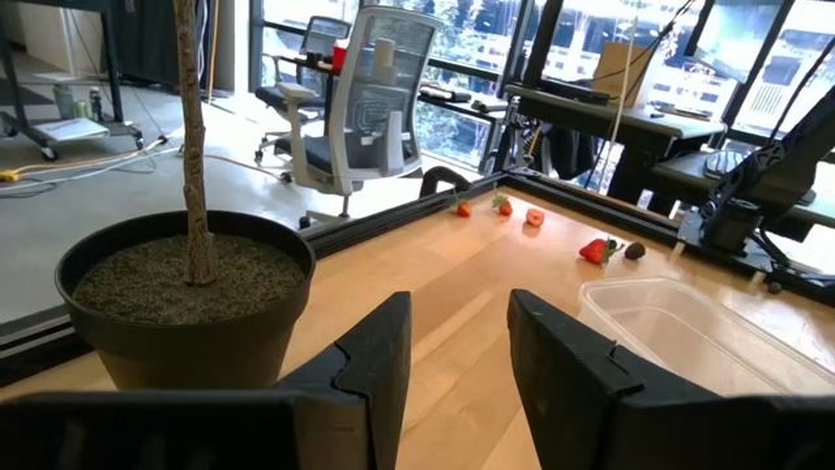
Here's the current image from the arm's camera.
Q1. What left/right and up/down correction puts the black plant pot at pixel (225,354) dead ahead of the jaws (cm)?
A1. 10.7 left, 6.8 down

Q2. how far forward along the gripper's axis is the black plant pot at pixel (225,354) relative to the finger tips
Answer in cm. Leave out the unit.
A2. 7.8

